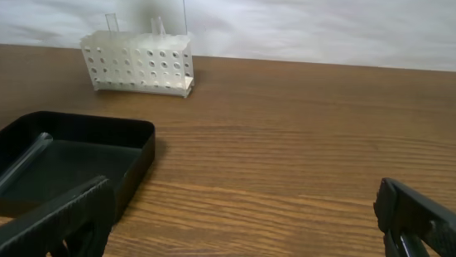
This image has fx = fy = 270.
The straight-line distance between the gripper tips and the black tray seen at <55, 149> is 14.1 inches.
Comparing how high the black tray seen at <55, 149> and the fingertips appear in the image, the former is higher.
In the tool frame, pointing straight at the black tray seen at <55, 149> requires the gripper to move down.
